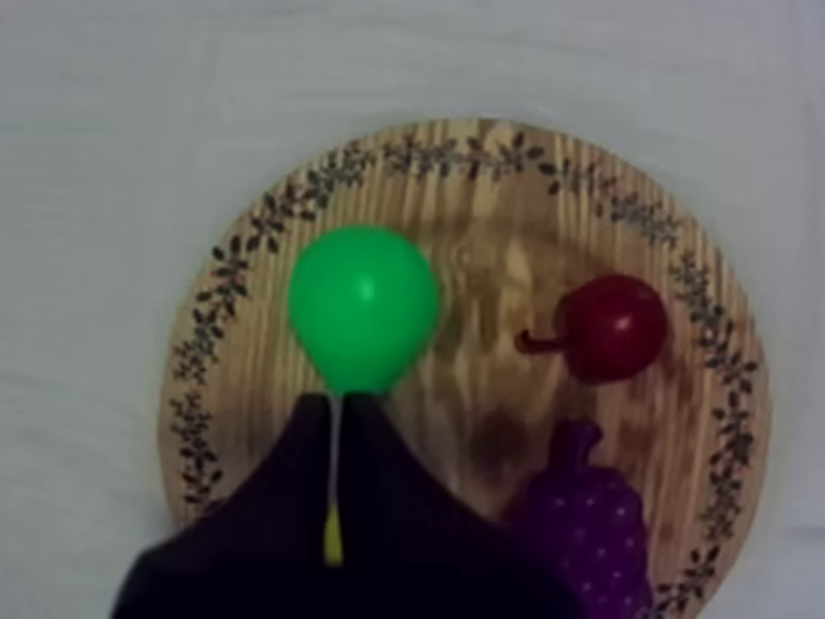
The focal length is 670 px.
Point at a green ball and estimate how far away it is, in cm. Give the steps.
Position in the image: (364, 293)
Opposite edges: (325, 234), (403, 371)
Apparent size = √((403 − 325)² + (371 − 234)²) = 158 px
Actual size ≈ 7.2 cm
Depth = focal length × actual size ÷ apparent size = 670 × 7.2 ÷ 158 = 30.5 cm
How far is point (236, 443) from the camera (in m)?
0.351
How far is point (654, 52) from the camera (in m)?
0.327
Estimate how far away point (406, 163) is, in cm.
34.4
